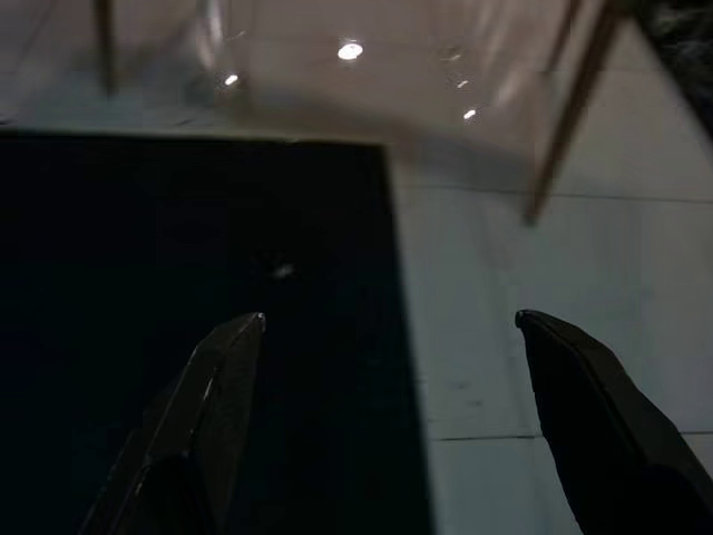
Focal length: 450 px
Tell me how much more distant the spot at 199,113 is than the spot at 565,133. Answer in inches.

about 8.2 in

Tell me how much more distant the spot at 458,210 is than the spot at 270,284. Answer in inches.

about 5.4 in

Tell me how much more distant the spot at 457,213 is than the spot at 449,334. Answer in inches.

about 5.3 in

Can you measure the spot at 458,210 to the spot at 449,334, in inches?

about 11.4 in

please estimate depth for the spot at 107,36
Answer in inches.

about 36.6 in

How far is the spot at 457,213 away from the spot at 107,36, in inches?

about 32.2 in

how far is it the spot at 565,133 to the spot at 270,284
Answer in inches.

about 24.4 in

